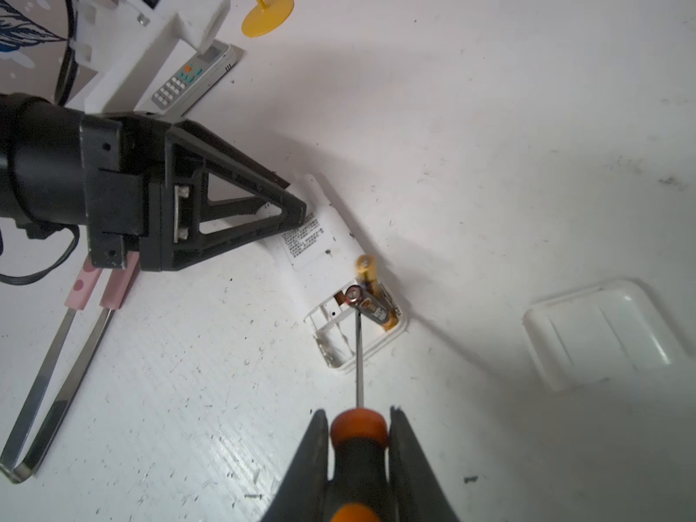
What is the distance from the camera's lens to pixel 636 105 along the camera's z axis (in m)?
0.17

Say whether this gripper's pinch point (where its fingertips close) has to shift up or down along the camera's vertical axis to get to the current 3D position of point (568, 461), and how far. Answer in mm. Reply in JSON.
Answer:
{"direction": "down", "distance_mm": 32}

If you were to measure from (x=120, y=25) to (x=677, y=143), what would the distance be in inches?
11.83

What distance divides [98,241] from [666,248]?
274 mm

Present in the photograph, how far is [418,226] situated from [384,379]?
90 millimetres

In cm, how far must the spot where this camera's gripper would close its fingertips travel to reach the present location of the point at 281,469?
9.5

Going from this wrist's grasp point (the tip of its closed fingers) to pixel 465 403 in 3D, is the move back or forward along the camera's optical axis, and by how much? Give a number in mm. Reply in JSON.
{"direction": "forward", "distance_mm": 49}

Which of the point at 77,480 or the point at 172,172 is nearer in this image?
the point at 172,172

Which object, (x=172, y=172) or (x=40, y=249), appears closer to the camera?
(x=172, y=172)

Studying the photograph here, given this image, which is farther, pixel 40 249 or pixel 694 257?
pixel 40 249

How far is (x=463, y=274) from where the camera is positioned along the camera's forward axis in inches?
6.60

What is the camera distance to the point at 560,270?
15.2 centimetres

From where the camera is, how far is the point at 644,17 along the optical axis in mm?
193

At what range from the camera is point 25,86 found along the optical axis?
1.591 feet

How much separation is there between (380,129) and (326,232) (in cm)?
10.1

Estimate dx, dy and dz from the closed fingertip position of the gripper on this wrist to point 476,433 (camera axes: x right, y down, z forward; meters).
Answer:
(0.058, 0.028, 0.043)

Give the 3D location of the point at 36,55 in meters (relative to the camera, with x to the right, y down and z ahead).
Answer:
(-0.491, -0.306, 0.480)

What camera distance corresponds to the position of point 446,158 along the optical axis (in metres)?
0.20

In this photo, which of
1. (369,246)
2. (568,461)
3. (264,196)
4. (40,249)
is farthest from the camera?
(40,249)

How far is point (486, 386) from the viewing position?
144 mm

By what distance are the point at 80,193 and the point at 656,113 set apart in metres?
0.32

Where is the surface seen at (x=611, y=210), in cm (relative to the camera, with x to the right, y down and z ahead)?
(14.5, -2.6, 15.4)

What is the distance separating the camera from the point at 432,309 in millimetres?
166

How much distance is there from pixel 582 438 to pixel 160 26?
258mm

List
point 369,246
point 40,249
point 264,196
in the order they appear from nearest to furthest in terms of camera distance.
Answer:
1. point 264,196
2. point 369,246
3. point 40,249

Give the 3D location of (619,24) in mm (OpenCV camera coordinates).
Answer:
(194, -158, 198)

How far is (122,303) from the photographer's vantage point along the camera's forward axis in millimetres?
254
